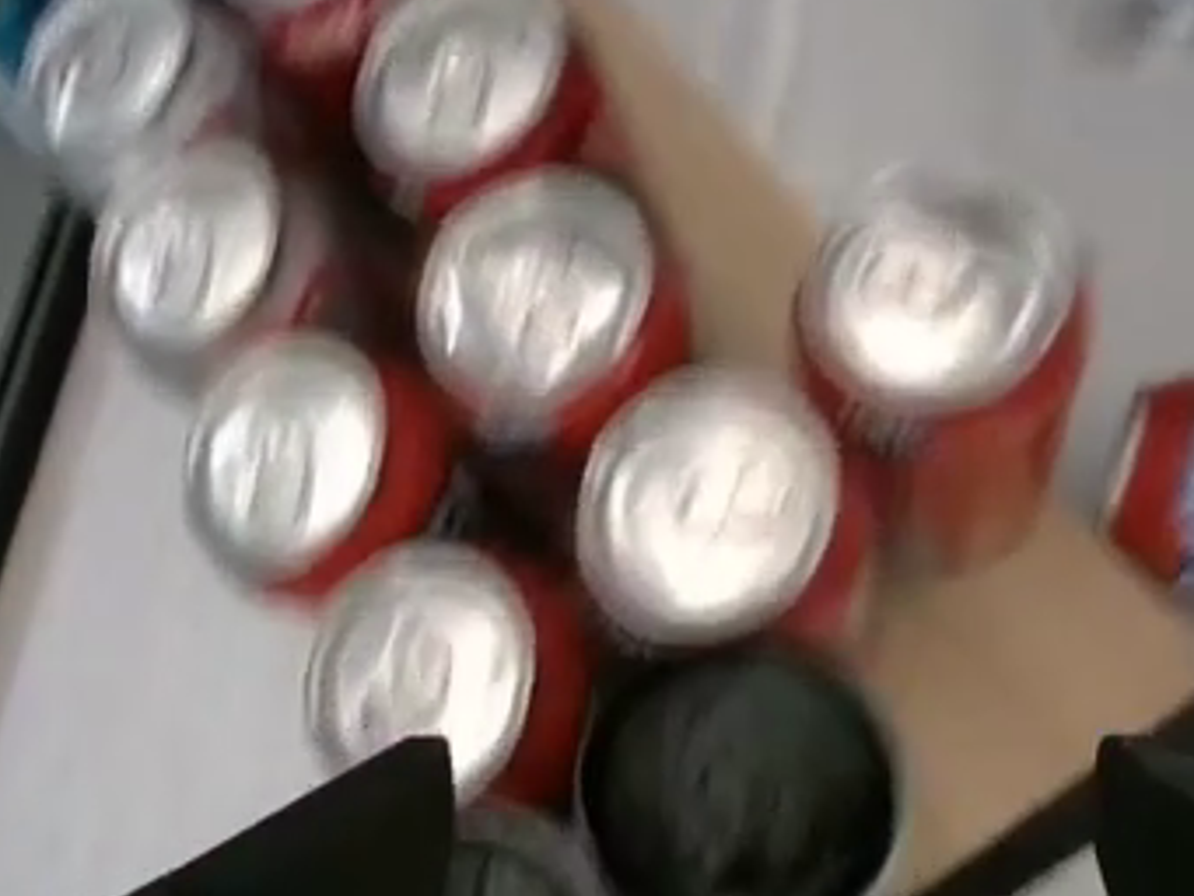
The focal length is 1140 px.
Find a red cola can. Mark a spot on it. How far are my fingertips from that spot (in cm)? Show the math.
Where the fingertips would meet: at (762, 783), depth ≈ 11.0 cm
Red cola can: at (323, 474), depth ≈ 25.8 cm
Forward = object depth - fingertip depth = 25.8 - 11.0 = 14.8 cm
Right of the fingertips ≈ -8.6 cm
Down from the fingertips ≈ -4.4 cm
Total distance = sqrt(forward^2 + right^2 + down^2) = sqrt(14.8^2 + (-8.6)^2 + (-4.4)^2) = 17.7 cm
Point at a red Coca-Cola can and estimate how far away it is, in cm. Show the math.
Position in the image: (940, 295)
Opposite edges: (890, 505), (982, 186)
Size in the image = sqrt((982 - 890)^2 + (505 - 186)^2) = 332 px
Physical size ≈ 7.2 cm
Distance from the camera = focal length * physical size / size in the image = 1140 * 7.2 / 332 = 24.7 cm
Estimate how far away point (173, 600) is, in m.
0.454
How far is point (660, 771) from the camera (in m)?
0.189
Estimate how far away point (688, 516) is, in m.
0.230
